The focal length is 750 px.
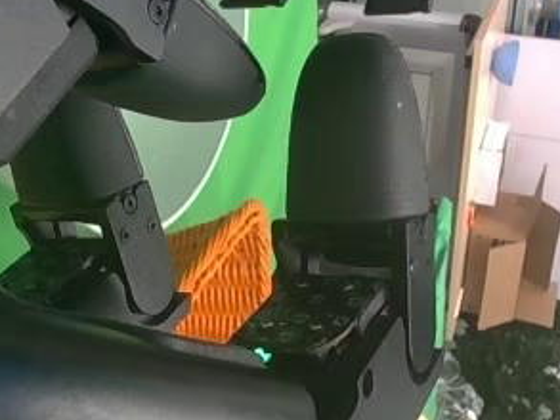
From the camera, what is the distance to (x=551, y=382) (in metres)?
4.989

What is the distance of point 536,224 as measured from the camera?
258.2cm

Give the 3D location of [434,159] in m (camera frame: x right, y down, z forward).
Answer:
(0.539, -0.176, 2.560)

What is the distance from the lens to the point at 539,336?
5.154 meters

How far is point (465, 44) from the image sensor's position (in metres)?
2.327

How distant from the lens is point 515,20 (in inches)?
104.56

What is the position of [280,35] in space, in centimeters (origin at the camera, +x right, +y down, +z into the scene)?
(0.1, -17.3, 74.3)

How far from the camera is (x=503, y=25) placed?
2404mm

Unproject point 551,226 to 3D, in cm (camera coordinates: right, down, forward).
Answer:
(97.1, 5.8, 259.8)

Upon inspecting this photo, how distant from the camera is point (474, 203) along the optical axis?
252.7cm

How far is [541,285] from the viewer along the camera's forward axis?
269.7cm

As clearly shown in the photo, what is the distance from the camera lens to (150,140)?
1.586 ft

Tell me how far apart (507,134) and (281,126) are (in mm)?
2041
